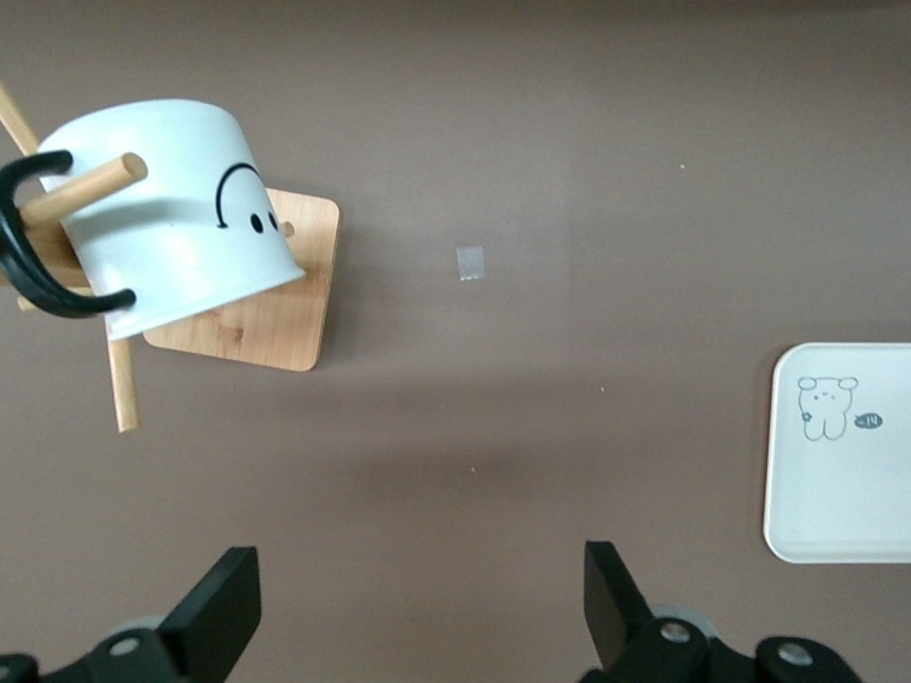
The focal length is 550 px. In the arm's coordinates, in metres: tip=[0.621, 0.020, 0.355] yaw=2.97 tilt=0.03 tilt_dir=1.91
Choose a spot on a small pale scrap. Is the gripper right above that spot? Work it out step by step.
Small pale scrap: pixel (470, 256)
Where the gripper would land: (444, 371)
Gap right in the image ~ 0.026 m
Gap up in the image ~ 0.107 m
Image right, in the arm's axes = (cos(yaw), sin(yaw)) = (cos(2.97), sin(2.97)) = (-0.985, 0.171)
Image up, in the arm's axes = (-sin(yaw), cos(yaw)) = (-0.171, -0.985)
Move = gap right * image right + gap up * image up = 0.026 * (-0.985, 0.171) + 0.107 * (-0.171, -0.985) = (-0.044, -0.101) m
New position = tip + move = (0.621, 0.020) + (-0.044, -0.101) = (0.577, -0.081) m
Length of the move = sqrt((-0.044)**2 + (-0.101)**2) = 0.110 m
Lined up (within 0.02 m)? 0.110 >= 0.02, so no
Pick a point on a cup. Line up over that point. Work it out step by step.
Cup: pixel (191, 238)
Where the gripper would land: (444, 371)
Gap right in the image ~ -0.100 m
Gap up in the image ~ 0.102 m
Image right, in the arm's axes = (cos(yaw), sin(yaw)) = (cos(2.97), sin(2.97)) = (-0.985, 0.171)
Image up, in the arm's axes = (-sin(yaw), cos(yaw)) = (-0.171, -0.985)
Move = gap right * image right + gap up * image up = -0.100 * (-0.985, 0.171) + 0.102 * (-0.171, -0.985) = (0.081, -0.118) m
New position = tip + move = (0.621, 0.020) + (0.081, -0.118) = (0.702, -0.098) m
Length of the move = sqrt(0.081**2 + (-0.118)**2) = 0.143 m
Already lined up (within 0.02 m)? 0.143 >= 0.02, so no
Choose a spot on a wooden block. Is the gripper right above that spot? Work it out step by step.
Wooden block: pixel (271, 327)
Where the gripper would land: (444, 371)
Gap right in the image ~ -0.159 m
Gap up in the image ~ 0.046 m
Image right, in the arm's axes = (cos(yaw), sin(yaw)) = (cos(2.97), sin(2.97)) = (-0.985, 0.171)
Image up, in the arm's axes = (-sin(yaw), cos(yaw)) = (-0.171, -0.985)
Move = gap right * image right + gap up * image up = -0.159 * (-0.985, 0.171) + 0.046 * (-0.171, -0.985) = (0.149, -0.072) m
New position = tip + move = (0.621, 0.020) + (0.149, -0.072) = (0.770, -0.052) m
Length of the move = sqrt(0.149**2 + (-0.072)**2) = 0.165 m
Lined up (within 0.02 m)? 0.165 >= 0.02, so no
